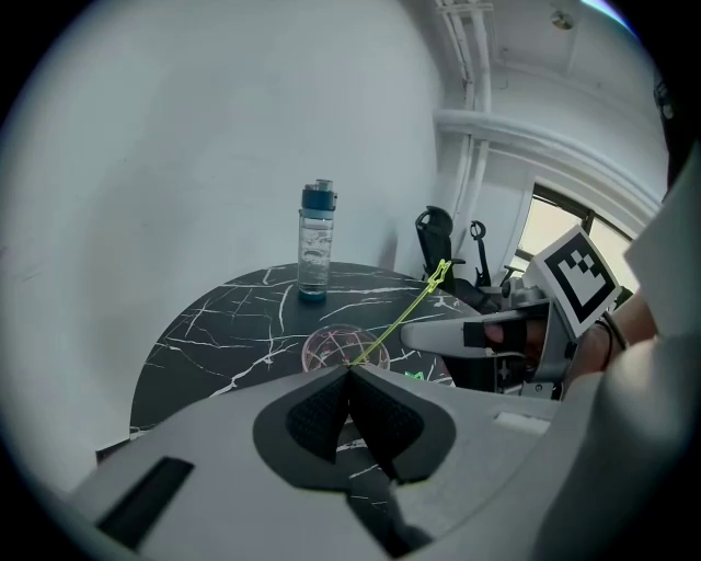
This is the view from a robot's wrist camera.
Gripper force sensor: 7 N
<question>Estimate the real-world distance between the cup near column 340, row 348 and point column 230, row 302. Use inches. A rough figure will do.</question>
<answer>11</answer>
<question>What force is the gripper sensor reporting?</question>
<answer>7 N</answer>
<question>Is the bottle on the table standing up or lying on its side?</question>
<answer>Standing up</answer>
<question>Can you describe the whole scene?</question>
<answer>A fisheye view looks past a gripper's dark jaws at a round black table with white veining, set against a plain pale wall. A clear bottle with a blue lid and a see-through pinkish container are on the table, along with a yellow-green stick. On the right, a hand is at a second device carrying a black-and-white square marker, with black chairs, white pipes and a window behind.</answer>
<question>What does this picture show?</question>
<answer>A gripper reaches over a round, dark marble-patterned table that holds a water bottle and a clear pinkish container, with a thin yellow-green stick at its tip.</answer>
